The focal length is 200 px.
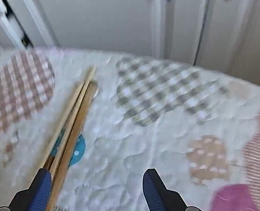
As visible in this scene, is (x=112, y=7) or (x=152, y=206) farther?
(x=112, y=7)

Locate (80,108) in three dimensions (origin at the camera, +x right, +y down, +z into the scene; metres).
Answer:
(-0.053, 0.002, 0.205)

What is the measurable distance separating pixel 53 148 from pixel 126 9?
11.98 inches

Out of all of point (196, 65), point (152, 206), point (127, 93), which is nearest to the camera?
point (152, 206)

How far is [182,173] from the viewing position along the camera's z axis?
167 mm

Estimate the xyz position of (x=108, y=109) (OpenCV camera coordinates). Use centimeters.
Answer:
(-2.2, 0.4, 20.4)

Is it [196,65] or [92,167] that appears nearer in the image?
[92,167]

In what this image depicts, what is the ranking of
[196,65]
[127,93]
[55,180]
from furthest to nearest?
[196,65] → [127,93] → [55,180]

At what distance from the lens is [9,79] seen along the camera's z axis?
0.239 meters

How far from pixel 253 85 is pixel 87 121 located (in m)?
0.207

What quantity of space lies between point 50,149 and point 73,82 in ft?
0.281

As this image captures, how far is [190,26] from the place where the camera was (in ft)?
1.184

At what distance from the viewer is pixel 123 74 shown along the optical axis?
22.6 cm

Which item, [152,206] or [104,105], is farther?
[104,105]

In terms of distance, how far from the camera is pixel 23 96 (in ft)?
0.723

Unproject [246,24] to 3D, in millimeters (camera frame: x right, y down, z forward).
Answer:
(230, -158, 310)

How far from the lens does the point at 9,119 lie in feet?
0.673

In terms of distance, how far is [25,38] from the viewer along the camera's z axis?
1.607ft

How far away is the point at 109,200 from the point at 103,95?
10.9cm

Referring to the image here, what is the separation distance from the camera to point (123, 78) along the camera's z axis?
0.729 ft

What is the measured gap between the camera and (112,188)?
16.3cm

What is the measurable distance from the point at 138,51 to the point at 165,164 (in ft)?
1.104

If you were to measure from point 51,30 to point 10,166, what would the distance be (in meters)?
0.387
